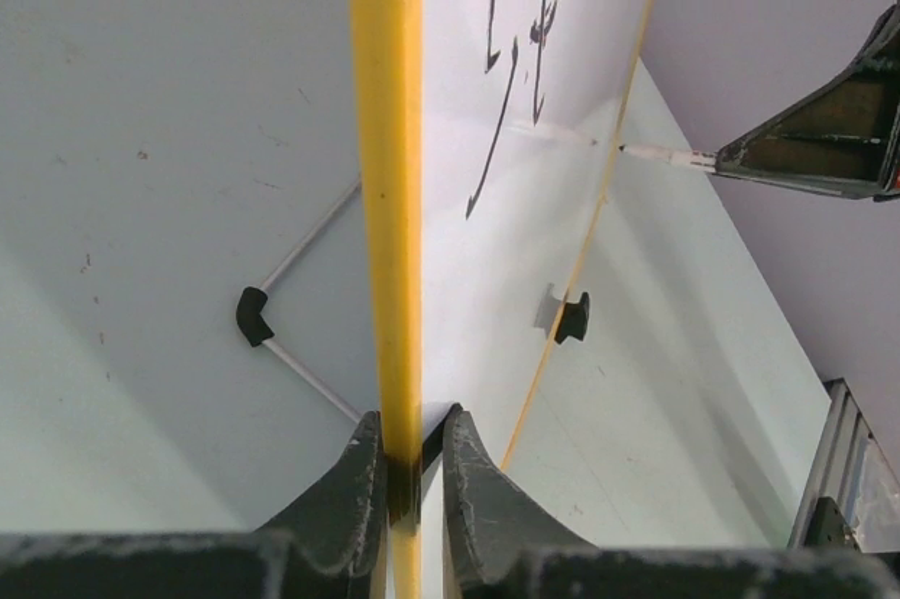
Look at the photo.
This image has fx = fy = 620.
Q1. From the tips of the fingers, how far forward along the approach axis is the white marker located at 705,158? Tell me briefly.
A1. Looks like 23.9 centimeters.

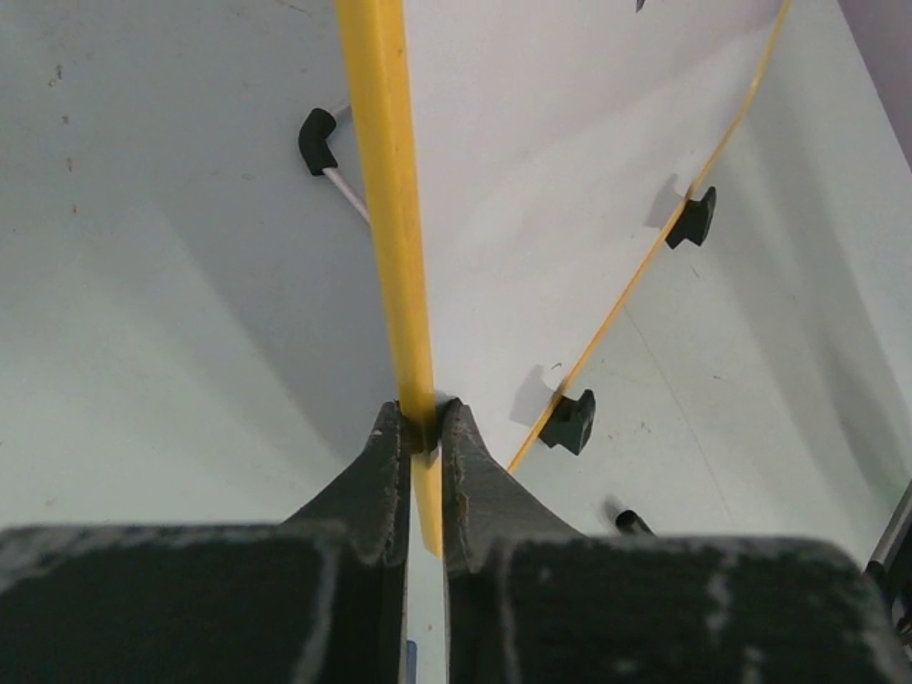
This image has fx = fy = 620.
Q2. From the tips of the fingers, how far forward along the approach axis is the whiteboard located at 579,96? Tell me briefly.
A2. Looks like 5.4 centimeters.

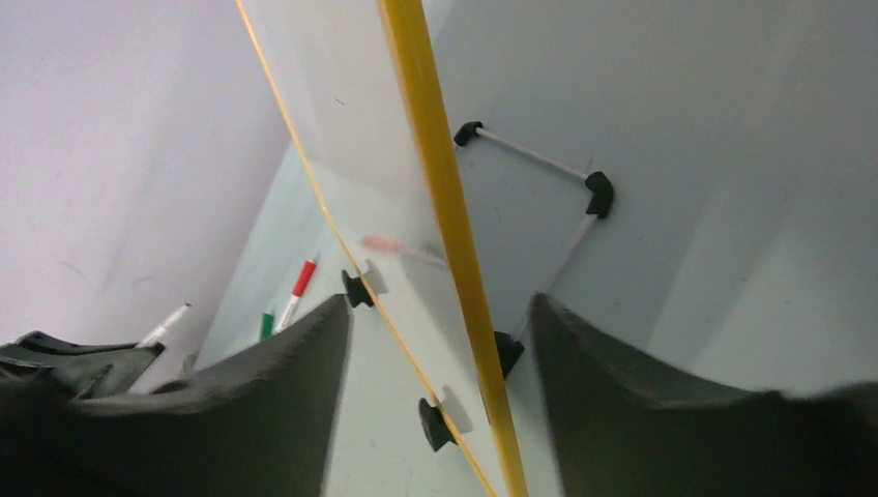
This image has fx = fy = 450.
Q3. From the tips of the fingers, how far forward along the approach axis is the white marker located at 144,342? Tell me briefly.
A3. Looks like 11.6 centimeters.

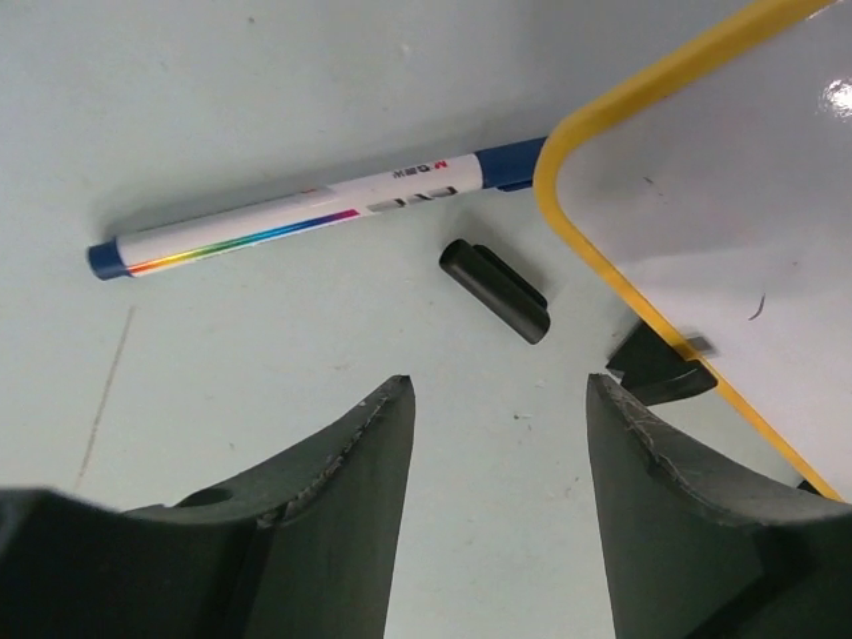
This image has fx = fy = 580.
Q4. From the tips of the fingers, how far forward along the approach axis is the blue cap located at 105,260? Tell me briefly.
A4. Looks like 1.7 centimeters.

